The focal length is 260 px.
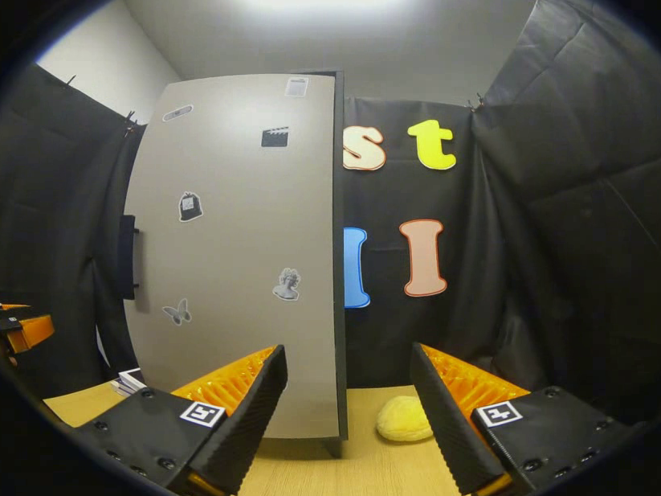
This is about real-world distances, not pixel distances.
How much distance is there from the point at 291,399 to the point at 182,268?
10.34 inches

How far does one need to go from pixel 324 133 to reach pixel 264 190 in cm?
14.2

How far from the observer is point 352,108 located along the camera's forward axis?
970 mm

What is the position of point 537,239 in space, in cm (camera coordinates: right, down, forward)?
(61.4, -2.5, 58.2)

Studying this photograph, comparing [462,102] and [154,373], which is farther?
[462,102]

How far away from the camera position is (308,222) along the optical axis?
345 millimetres

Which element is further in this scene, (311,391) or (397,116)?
(397,116)

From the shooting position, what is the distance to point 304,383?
0.30m

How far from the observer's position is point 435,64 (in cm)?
98.9

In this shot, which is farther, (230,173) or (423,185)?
(423,185)

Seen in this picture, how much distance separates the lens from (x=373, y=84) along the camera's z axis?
1.02 m

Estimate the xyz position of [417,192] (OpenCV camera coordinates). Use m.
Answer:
(0.327, -0.238, 0.912)

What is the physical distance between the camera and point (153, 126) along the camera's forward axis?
0.38 metres

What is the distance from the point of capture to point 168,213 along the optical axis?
35.1cm

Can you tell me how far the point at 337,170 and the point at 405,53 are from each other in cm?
140.8

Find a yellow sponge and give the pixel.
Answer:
(403, 419)

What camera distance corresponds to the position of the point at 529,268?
2.095 feet

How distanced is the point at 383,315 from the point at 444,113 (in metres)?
1.03
